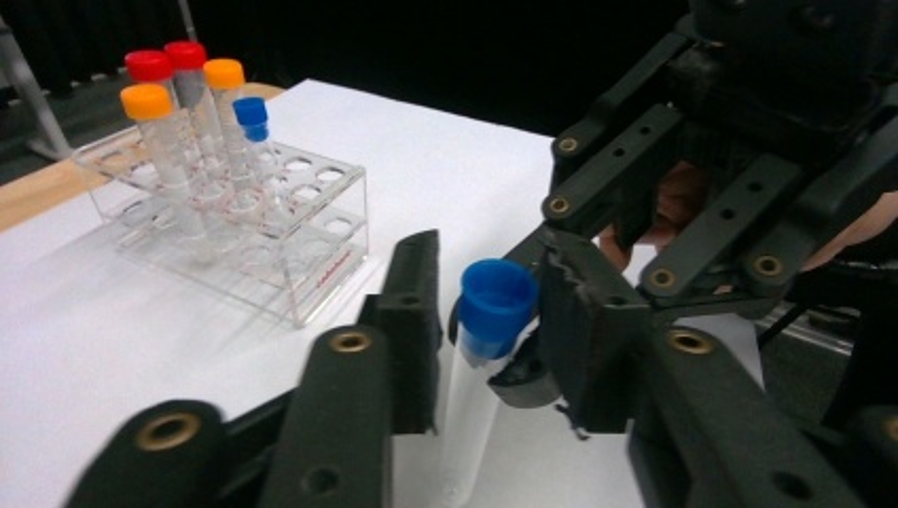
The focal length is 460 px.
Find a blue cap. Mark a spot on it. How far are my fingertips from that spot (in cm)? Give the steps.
Where the fingertips would meet: at (488, 285), depth ~ 11.4 cm
Blue cap: at (496, 303), depth ~ 10.1 cm
Forward = object depth - fingertip depth = 10.1 - 11.4 = -1.3 cm
Right of the fingertips ~ 0.1 cm
Down from the fingertips ~ 0.3 cm
Total distance = sqrt(forward**2 + right**2 + down**2) = sqrt((-1.3)**2 + 0.1**2 + 0.3**2) = 1.3 cm
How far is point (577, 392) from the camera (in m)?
0.07
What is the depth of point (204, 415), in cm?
6.1
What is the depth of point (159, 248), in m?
0.32
